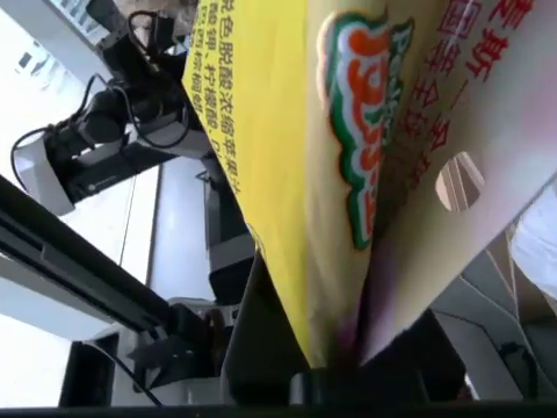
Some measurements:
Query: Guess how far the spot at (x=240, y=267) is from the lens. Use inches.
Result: about 22.9in
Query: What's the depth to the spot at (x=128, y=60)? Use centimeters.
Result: about 52.4cm
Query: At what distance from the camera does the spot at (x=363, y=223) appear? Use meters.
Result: about 0.058m
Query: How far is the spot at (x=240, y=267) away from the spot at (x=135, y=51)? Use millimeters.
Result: about 344mm
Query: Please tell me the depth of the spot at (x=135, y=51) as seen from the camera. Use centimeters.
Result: about 52.4cm
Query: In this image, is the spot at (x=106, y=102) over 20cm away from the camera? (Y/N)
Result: Y
